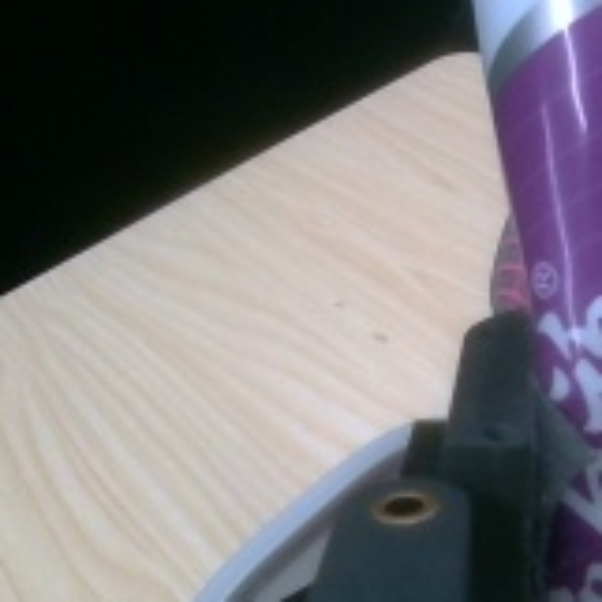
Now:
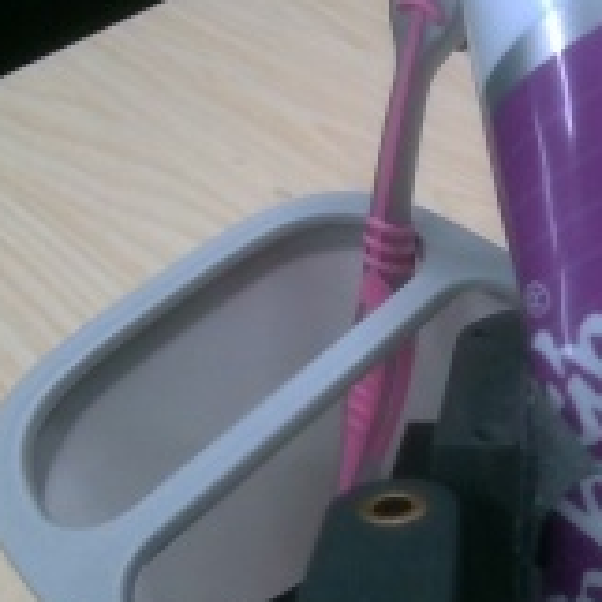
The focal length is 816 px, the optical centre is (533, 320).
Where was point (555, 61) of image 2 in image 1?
moved
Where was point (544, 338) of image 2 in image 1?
moved
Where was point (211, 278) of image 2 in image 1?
[341, 495]
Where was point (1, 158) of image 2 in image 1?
[133, 302]
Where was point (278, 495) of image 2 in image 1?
out of view
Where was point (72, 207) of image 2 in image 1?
[195, 350]
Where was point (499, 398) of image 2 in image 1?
on the gripper
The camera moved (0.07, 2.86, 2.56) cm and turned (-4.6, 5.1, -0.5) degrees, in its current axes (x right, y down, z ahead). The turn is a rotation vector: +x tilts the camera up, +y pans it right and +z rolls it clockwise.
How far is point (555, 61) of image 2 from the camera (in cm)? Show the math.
Match in image 1: it moved, so can't triangulate
Estimated depth ~ 7.7 cm
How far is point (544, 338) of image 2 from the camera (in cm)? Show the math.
Match in image 1: it moved, so can't triangulate
Estimated depth ~ 8.2 cm
